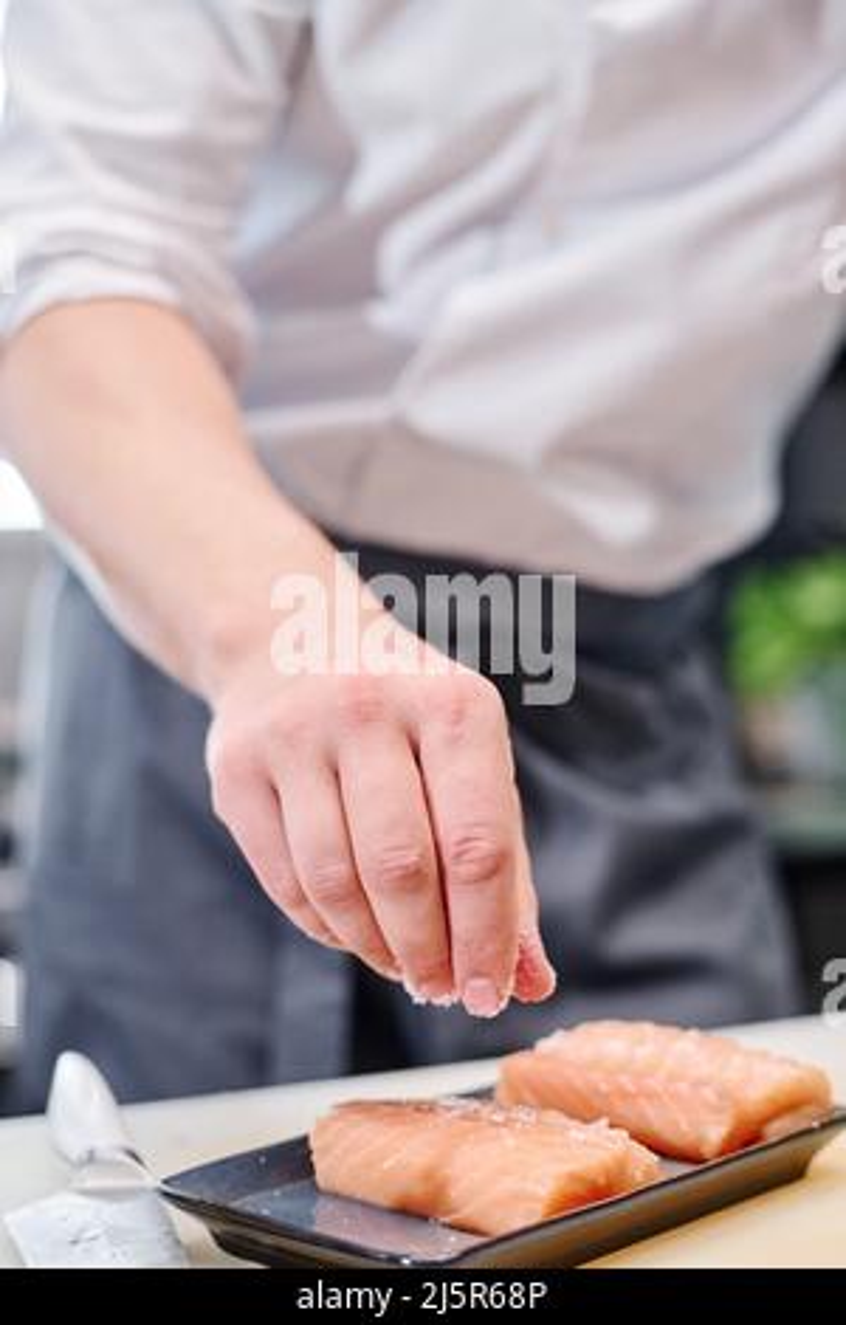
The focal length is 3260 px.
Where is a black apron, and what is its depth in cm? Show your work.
Position in the image: (311, 1010)
Endpoints: (29, 903), (757, 835)
Size in pixels = √((757 - 29)² + (903 - 835)²) = 731 px
Actual size ≈ 38.3 cm
Depth = focal length × actual size / size in pixels = 3260 × 38.3 / 731 = 170.8 cm
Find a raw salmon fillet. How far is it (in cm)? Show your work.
Position in the image: (475, 1162)
Endpoints: (311, 1151), (658, 1174)
Size in pixels = √((658 - 311)² + (1174 - 1151)²) = 348 px
Actual size ≈ 12.3 cm
Depth = focal length × actual size / size in pixels = 3260 × 12.3 / 348 = 115.2 cm
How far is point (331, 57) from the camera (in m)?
1.555
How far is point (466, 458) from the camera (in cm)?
161.4
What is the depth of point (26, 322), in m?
1.400
